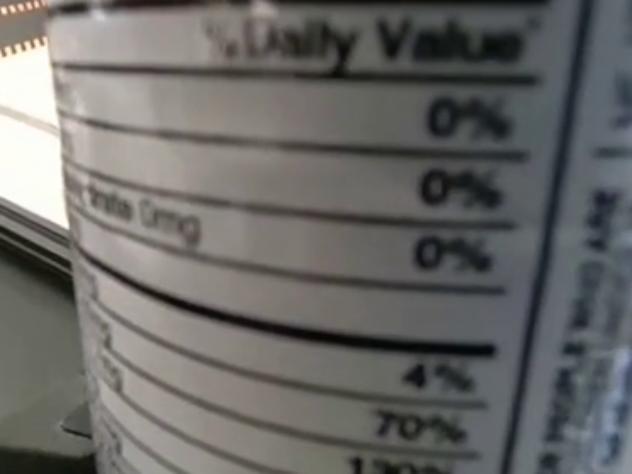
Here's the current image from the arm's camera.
By my estimate, the silver can at (350, 233) is 4.6 centimetres from the camera.
Measured in 3D, the distance from the silver can at (350, 233) to the spot at pixel (238, 281) is 1.1 centimetres.
Going straight from the spot at pixel (155, 97) to the spot at pixel (45, 272) covers 29.2 centimetres.
The vector from the spot at pixel (119, 82) to the spot at pixel (255, 473) has a length of 3.9 centimetres.
